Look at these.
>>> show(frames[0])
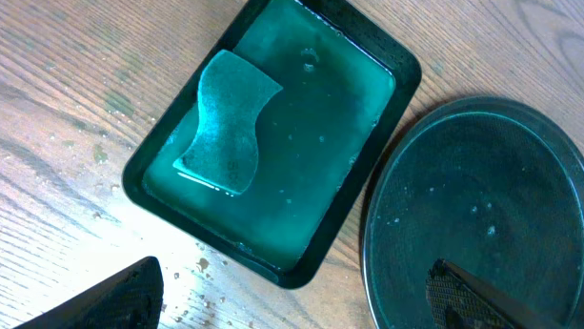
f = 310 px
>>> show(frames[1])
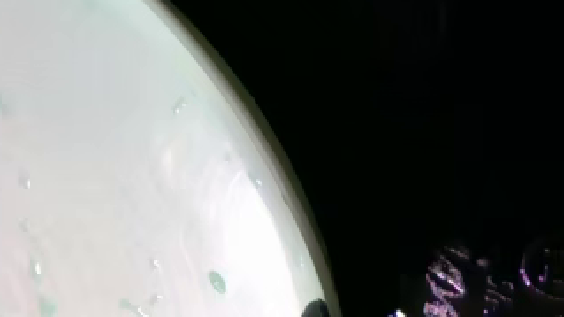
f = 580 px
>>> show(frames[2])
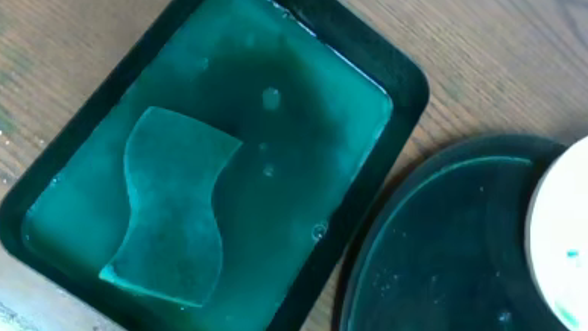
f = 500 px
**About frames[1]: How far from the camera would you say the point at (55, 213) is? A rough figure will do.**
About 119 mm

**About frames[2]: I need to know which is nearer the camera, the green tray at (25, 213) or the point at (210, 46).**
The green tray at (25, 213)

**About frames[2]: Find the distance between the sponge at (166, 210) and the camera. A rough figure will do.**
About 322 mm

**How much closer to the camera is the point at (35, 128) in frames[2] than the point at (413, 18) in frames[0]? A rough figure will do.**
68 mm

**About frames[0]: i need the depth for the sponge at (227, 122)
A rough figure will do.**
About 275 mm

